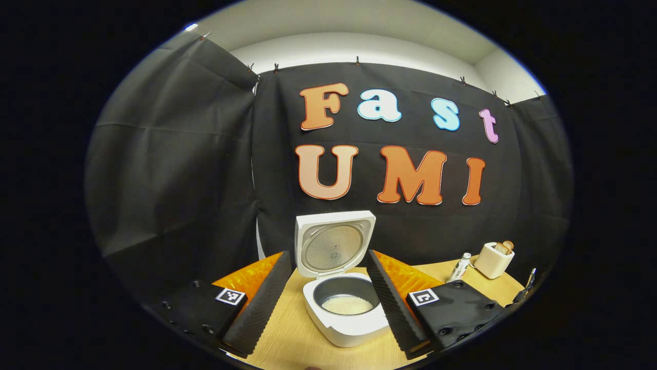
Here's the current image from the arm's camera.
Operator: Who's farther from the camera here, the point at (360, 306) or the point at (207, 95)? Answer in a sentence.
Robot: Between the point at (360, 306) and the point at (207, 95), the one lying at greater depth is the point at (207, 95).
Operator: Who's farther from the camera here, the point at (388, 288) or the point at (235, 119)? Answer in a sentence.
Robot: Between the point at (388, 288) and the point at (235, 119), the one lying at greater depth is the point at (235, 119).
Operator: Who's farther from the camera here, the point at (402, 202) or the point at (219, 224)? Answer in a sentence.
Robot: Between the point at (402, 202) and the point at (219, 224), the one lying at greater depth is the point at (402, 202).
Operator: What distance separates the point at (235, 114) from the camera? Report lengths in centimeters. Answer in a sentence.
Robot: Along the camera's viewing axis, the point at (235, 114) is 71.6 cm out.
Operator: How far is it from the point at (235, 119) over to the point at (219, 224)? Report lengths in centimeters. Answer in a sentence.
Robot: A straight line from the point at (235, 119) to the point at (219, 224) would be 62.7 cm long.
Operator: Compute the norm of the vector from the point at (235, 114) to the point at (207, 95). Report lengths in centimeters. Answer in a sentence.
Robot: The point at (207, 95) lies at a distance from the point at (235, 114) of about 23.6 cm.
